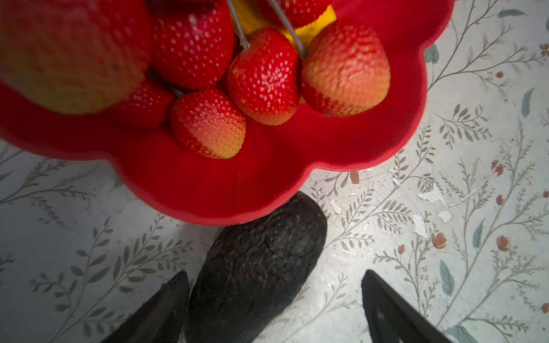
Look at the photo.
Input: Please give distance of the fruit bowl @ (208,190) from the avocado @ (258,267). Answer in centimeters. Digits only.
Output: 3.9
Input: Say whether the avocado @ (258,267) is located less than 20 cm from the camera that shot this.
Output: yes
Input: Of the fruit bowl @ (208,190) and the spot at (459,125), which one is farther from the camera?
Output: spot at (459,125)
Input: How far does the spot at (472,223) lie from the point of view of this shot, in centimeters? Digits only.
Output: 15.2
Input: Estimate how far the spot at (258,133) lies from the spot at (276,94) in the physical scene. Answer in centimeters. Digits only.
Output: 4.4
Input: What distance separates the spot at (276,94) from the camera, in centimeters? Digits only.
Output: 8.3
